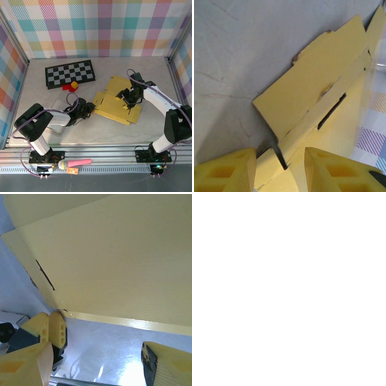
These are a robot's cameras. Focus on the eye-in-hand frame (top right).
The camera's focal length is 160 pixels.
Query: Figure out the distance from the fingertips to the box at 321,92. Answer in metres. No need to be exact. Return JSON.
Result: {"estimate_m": 0.06}
